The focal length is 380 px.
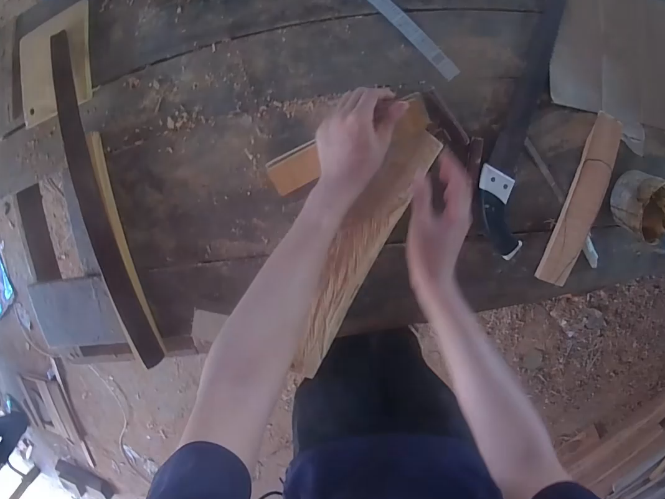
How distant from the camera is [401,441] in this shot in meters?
0.512

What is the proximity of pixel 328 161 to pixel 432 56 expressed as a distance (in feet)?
0.882

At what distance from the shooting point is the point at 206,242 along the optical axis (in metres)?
0.642

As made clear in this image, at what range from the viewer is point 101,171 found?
1.927ft

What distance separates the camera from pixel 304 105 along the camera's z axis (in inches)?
22.64

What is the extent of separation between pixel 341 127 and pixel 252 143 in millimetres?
202

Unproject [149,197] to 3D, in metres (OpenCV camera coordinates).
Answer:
(-0.325, -0.094, 0.621)

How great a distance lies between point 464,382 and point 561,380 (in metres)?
1.471

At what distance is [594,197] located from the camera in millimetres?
569

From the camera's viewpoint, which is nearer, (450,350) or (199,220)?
(450,350)

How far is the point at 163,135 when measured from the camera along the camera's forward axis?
0.590 meters

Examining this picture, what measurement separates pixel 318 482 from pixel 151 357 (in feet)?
1.258

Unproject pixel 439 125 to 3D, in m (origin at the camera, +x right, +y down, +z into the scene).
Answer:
(0.166, -0.200, 0.572)

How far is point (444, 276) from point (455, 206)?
8.7 cm

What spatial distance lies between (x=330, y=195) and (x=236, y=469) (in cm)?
30.3

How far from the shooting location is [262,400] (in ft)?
1.143

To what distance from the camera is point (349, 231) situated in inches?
22.28

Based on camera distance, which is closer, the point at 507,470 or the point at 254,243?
the point at 507,470

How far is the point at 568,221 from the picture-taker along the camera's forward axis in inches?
23.38

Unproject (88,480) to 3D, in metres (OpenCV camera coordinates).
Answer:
(-1.572, 1.393, 1.697)

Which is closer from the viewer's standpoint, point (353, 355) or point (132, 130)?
point (132, 130)
